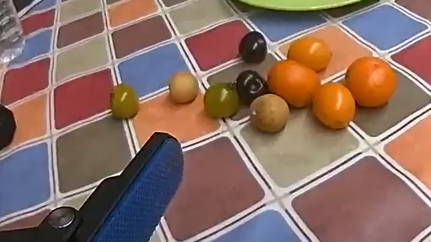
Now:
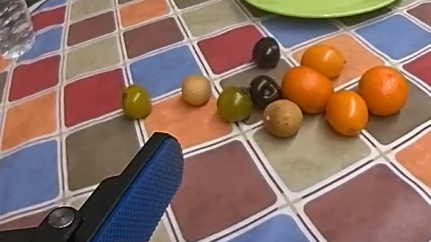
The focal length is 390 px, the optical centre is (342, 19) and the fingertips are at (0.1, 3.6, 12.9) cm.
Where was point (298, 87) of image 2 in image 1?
[284, 81]
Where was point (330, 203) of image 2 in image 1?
[318, 198]
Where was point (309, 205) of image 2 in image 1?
[297, 200]
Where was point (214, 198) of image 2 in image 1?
[202, 195]
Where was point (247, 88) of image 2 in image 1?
[233, 83]
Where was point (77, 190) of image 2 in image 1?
[69, 191]
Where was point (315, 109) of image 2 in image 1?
[301, 103]
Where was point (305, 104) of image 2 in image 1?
[292, 98]
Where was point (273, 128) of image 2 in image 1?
[260, 123]
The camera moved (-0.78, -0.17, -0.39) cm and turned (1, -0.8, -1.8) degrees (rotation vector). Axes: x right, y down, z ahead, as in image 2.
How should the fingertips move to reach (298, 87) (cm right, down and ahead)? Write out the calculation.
In image 1: (284, 81)
Lens distortion: small
Without the rotation = (284, 81) rotated by (-1, 0.8, 1.8) degrees = (287, 86)
Disparity in x = 287 - 298 = -11 px
Pixels from centre = 287 - 342 = -55 px
Depth = (focal length · move right - pixels from centre · move ahead) / disparity = (390 · (-0.78) - (-55) · (-0.39)) / (-11) = (-304.2 - 21.45) / (-11) = -325.65 / (-11) = 29.6 cm
Right of the camera ≈ -3.4 cm
Down from the camera ≈ 5.3 cm
Offset = (right, down, depth) - fingertips = (-3.4, 5.3, 29.6) - (0.1, 3.6, 12.9) = (-3.5, 1.7, 16.7) cm
Would the fingertips close on that exact spot? no
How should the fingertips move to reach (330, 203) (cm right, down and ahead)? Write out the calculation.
In image 1: (318, 198)
Lens distortion: too large to triangulate
Depth by eye ≈ 22.9 cm
Right of the camera ≈ -0.8 cm
Down from the camera ≈ 11.8 cm
Offset = (right, down, depth) - fingertips = (-0.8, 11.8, 22.9) - (0.1, 3.6, 12.9) = (-0.9, 8.2, 10.0) cm
Would the fingertips close on that exact spot? no
